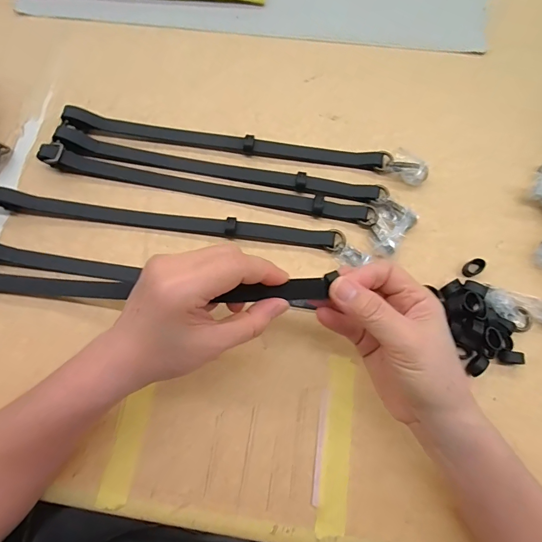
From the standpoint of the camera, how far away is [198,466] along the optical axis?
0.998 feet

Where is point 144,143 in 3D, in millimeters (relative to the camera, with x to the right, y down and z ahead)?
(-135, -137, 392)

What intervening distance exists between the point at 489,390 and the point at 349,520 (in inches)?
6.59

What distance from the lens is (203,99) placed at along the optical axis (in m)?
0.409

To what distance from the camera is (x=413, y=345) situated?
23.9cm

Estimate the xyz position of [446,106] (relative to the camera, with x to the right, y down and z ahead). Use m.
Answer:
(0.195, -0.183, 0.409)

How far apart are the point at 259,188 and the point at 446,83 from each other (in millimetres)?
246

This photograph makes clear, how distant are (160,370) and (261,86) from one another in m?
0.327

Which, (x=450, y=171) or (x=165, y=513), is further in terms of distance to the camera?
(x=450, y=171)

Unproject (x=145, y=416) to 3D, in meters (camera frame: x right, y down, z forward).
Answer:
(-0.107, 0.123, 0.312)

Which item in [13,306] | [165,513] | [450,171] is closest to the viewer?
[165,513]

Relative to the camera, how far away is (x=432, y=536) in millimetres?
293

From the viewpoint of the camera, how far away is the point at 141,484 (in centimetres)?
29.9

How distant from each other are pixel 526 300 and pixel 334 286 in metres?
0.216

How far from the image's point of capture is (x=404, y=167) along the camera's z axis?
1.238 ft

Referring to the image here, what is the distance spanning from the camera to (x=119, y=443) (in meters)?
0.306

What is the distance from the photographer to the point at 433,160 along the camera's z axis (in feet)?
1.280

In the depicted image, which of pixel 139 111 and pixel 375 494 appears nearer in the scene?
pixel 375 494

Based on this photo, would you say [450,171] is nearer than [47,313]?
No

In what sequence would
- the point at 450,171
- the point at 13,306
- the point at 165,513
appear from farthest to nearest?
the point at 450,171
the point at 13,306
the point at 165,513

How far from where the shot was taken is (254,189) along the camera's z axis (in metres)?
0.383

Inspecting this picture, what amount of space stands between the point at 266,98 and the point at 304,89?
0.044 metres

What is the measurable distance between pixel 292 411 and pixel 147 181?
0.267 meters
